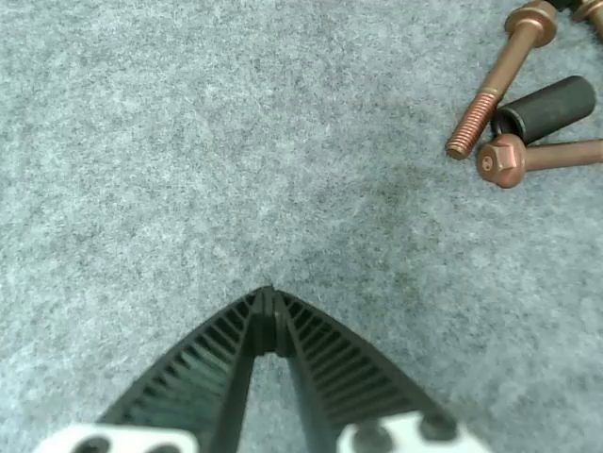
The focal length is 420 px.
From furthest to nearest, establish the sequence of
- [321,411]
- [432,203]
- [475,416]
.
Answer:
[432,203] → [475,416] → [321,411]

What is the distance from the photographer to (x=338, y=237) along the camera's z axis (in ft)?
0.533

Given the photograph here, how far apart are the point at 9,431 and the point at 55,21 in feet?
0.544

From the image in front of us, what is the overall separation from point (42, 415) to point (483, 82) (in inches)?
8.29

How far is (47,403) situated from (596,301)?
0.650 feet

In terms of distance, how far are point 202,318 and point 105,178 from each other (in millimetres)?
68

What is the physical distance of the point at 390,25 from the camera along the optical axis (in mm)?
191

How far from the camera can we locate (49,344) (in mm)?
149

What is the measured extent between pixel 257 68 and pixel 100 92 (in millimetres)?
66

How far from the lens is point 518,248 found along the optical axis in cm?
16.3

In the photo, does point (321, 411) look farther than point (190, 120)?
No

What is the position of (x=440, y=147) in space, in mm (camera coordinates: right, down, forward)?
(57, -32, 174)

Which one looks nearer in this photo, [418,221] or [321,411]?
[321,411]

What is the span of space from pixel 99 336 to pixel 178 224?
1.88 inches

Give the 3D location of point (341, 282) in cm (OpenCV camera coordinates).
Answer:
(1.5, 2.1, 15.8)

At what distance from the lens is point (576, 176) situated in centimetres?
17.2

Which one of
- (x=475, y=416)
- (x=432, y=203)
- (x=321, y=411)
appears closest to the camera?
(x=321, y=411)

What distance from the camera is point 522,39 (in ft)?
0.588

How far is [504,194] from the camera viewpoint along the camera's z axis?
169 mm

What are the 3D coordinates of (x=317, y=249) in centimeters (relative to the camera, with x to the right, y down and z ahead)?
(0.7, 0.9, 16.1)

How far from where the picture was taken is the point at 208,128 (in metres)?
0.174

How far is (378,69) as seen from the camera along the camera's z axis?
0.184m

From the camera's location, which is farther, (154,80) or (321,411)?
(154,80)
